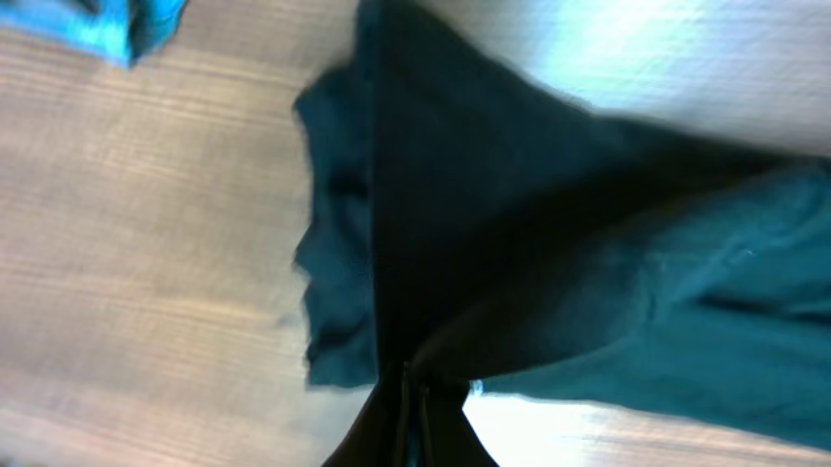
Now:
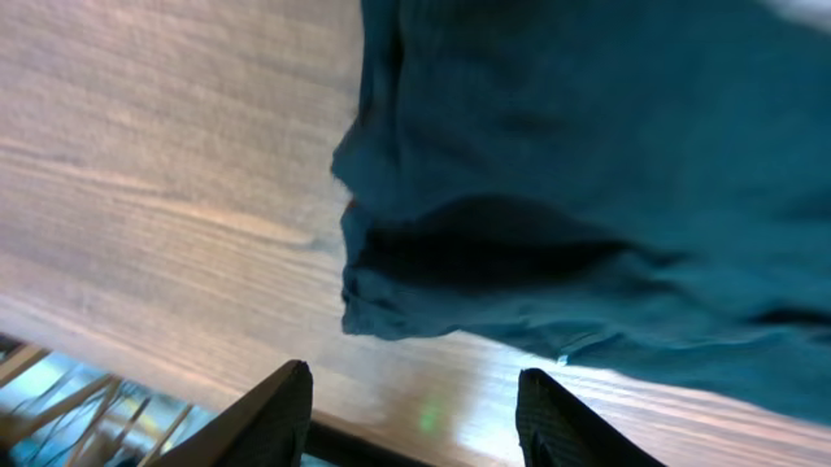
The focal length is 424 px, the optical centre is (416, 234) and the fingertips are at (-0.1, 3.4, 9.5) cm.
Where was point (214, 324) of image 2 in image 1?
[192, 406]
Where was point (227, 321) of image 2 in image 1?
[204, 401]
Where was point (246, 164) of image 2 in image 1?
[227, 260]
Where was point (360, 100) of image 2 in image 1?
[312, 213]
